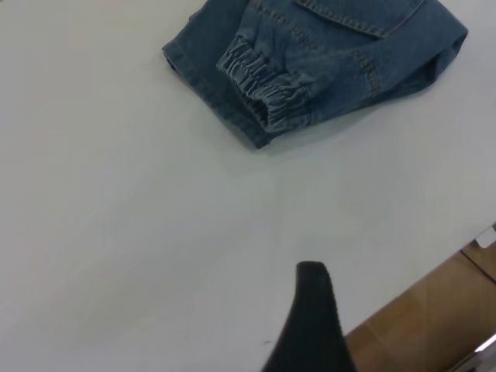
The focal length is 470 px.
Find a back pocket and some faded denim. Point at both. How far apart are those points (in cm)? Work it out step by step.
Back pocket: pixel (370, 17), depth ~ 50.6 cm
Faded denim: pixel (280, 66), depth ~ 48.8 cm
Offset in the image plane ~ 11.2 cm
Depth offset = 50.6 - 48.8 = 1.8 cm
Straight-line distance = sqrt(offset in the image plane**2 + depth offset**2) = sqrt(11.2**2 + 1.8**2) = 11.3 cm
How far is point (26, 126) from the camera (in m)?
0.541
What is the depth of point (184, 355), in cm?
44.0
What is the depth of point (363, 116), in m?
0.533
